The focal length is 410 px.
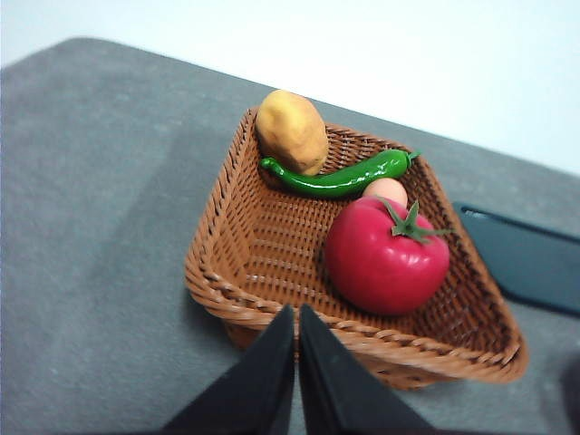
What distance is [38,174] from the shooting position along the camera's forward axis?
329 mm

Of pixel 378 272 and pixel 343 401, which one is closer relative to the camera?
pixel 343 401

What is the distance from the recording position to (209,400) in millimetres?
75

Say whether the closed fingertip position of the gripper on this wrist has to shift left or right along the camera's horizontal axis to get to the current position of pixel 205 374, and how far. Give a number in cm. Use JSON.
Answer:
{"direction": "left", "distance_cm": 5.2}

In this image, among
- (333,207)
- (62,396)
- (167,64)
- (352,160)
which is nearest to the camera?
(62,396)

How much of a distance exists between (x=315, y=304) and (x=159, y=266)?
0.366 ft

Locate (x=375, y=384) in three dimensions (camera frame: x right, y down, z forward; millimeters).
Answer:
(15, 32, 79)

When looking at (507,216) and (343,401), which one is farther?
(507,216)

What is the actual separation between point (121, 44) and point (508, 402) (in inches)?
27.05

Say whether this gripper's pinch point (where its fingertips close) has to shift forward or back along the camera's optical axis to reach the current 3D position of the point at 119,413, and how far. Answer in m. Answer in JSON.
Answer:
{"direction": "forward", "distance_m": 0.077}

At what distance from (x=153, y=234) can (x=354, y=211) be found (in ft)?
0.496

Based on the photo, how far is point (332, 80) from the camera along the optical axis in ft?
2.288

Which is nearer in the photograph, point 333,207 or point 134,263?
point 134,263

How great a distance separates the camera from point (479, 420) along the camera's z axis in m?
0.262

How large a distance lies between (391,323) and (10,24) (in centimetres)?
71.1

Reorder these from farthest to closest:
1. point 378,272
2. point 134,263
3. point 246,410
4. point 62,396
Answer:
point 134,263 → point 378,272 → point 62,396 → point 246,410

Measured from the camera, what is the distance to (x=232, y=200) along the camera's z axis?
28.0 cm

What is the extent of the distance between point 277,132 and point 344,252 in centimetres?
13.9

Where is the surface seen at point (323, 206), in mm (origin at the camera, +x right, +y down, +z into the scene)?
(27, -12, 403)

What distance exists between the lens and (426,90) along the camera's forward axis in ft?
2.332

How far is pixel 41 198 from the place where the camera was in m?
0.307

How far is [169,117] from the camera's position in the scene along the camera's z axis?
48.5 centimetres

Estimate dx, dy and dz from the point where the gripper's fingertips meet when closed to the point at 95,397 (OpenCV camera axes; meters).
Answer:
(-0.100, 0.059, 0.080)

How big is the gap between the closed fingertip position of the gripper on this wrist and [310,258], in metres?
0.207

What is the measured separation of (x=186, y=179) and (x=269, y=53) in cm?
37.3

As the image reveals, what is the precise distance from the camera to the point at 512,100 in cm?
72.2

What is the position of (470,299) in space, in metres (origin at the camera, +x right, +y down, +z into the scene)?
(0.115, 0.054, 0.272)
